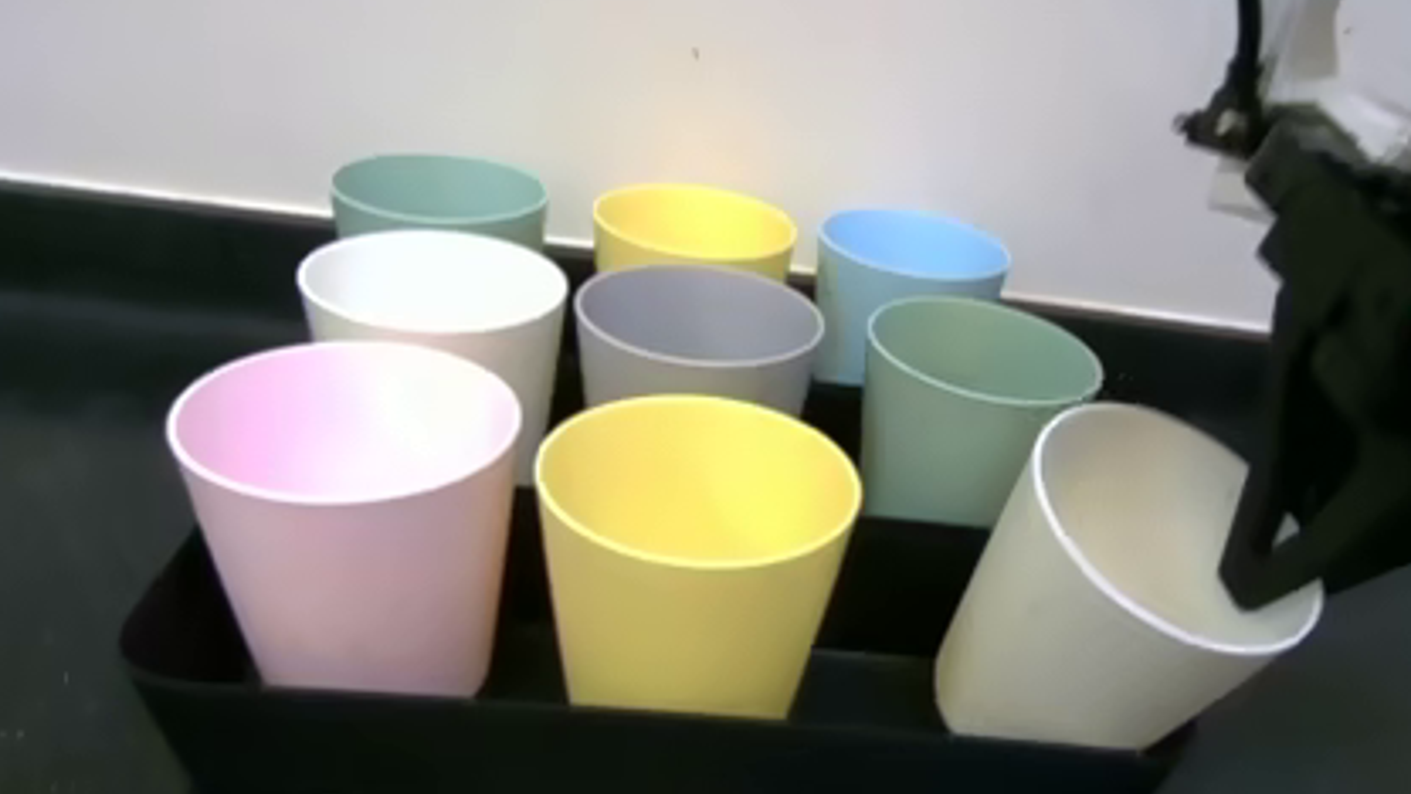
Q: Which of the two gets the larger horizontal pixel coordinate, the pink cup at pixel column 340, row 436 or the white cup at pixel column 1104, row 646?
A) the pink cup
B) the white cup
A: B)
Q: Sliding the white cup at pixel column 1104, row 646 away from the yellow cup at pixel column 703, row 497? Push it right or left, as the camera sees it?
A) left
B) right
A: B)
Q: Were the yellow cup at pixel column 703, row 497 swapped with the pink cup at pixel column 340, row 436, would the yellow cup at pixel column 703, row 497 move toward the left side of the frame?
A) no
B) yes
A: B)
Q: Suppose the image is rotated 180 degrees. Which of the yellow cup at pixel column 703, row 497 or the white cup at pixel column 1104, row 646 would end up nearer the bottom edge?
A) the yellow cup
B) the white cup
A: A)
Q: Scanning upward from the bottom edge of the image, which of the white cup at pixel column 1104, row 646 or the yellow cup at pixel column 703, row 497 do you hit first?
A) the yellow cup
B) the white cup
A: B)
